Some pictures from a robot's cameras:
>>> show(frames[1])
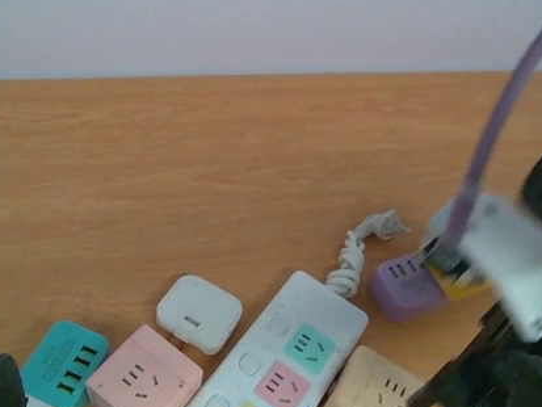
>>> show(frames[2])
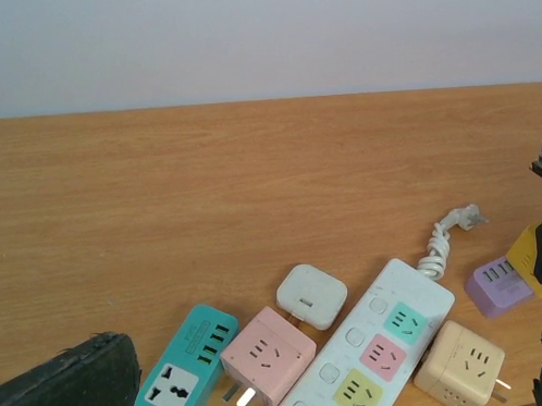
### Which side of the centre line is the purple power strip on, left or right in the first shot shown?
right

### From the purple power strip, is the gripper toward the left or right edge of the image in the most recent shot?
left

